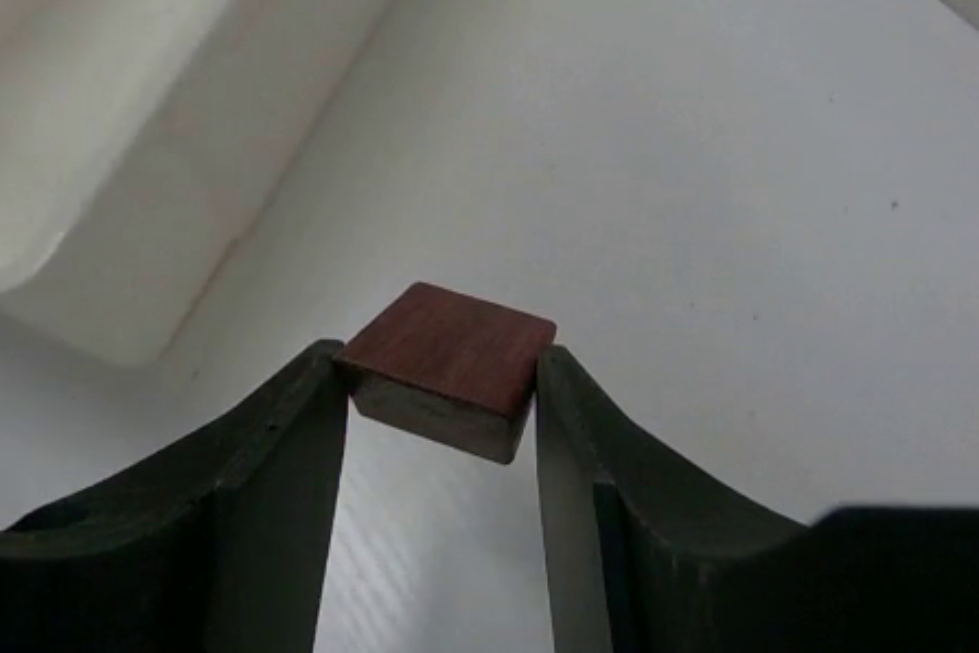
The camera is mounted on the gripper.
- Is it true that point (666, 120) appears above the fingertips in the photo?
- yes
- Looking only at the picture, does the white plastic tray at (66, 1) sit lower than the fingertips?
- no
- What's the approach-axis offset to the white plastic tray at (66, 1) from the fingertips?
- 21.6 cm
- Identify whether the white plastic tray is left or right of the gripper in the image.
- left
